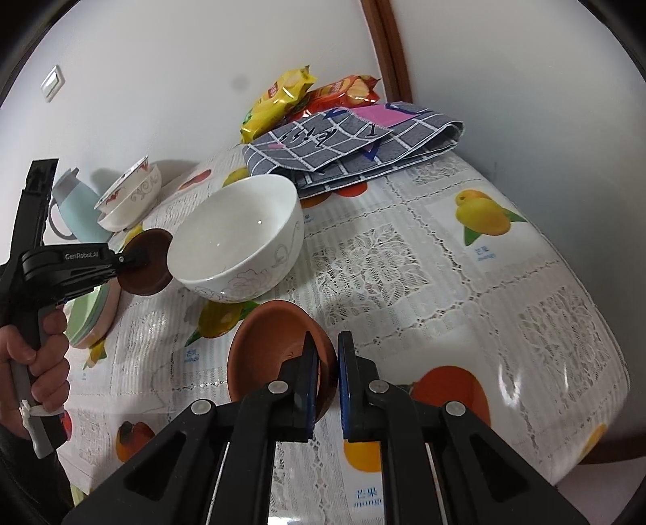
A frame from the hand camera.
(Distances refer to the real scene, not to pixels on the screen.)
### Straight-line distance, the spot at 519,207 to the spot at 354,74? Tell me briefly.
Best guess: 47.5 centimeters.

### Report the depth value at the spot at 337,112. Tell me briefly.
Maybe 30.5 centimeters.

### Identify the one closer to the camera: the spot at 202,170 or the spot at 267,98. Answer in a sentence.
The nearer one is the spot at 267,98.

